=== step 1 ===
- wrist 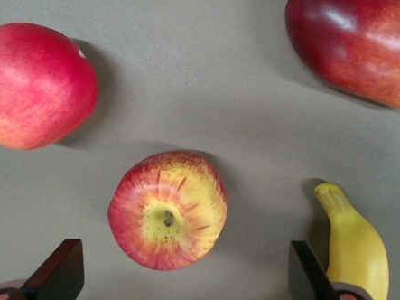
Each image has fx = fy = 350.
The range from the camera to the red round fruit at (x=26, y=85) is 7 inches.
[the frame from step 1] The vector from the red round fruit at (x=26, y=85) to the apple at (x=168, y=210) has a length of 4 inches.
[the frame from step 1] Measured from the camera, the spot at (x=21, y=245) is 11 inches away.
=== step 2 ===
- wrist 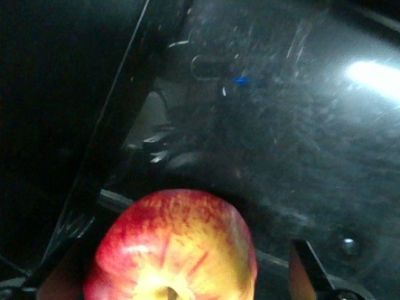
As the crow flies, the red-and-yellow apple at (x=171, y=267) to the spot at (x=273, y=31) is 5 inches.
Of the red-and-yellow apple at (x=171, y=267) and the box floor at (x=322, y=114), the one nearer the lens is the red-and-yellow apple.
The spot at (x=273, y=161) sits 7 inches from the camera.
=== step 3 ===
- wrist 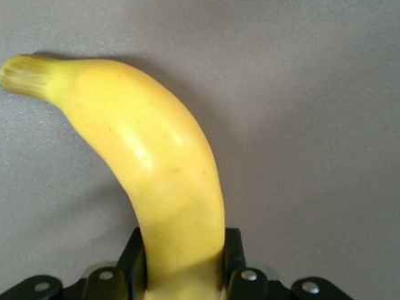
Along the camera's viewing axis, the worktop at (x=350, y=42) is 6 inches out.
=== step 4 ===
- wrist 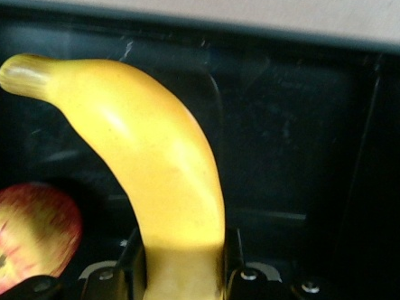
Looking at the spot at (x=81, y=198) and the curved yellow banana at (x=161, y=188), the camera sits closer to the curved yellow banana at (x=161, y=188).
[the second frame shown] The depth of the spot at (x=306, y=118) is 7 inches.
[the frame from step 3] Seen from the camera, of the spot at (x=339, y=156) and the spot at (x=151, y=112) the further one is the spot at (x=339, y=156).
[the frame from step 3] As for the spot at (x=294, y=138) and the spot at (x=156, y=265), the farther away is the spot at (x=294, y=138).
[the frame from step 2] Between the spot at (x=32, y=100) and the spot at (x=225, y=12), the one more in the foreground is the spot at (x=32, y=100).
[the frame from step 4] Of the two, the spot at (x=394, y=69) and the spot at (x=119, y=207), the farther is the spot at (x=119, y=207).
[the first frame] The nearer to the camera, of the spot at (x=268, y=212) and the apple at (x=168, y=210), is the apple at (x=168, y=210).
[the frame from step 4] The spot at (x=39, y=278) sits 5 inches from the camera.
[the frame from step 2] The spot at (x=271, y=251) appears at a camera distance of 8 inches.
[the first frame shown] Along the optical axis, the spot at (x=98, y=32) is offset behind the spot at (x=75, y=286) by 4 inches.
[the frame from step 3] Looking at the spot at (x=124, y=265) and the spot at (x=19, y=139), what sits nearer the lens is the spot at (x=124, y=265).
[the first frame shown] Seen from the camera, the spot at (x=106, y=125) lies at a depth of 10 inches.
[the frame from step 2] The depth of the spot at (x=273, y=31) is 7 inches.
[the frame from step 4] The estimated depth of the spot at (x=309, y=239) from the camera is 11 inches.
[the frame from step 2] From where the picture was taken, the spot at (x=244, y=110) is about 7 inches away.
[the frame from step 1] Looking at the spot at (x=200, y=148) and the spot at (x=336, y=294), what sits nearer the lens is the spot at (x=336, y=294).
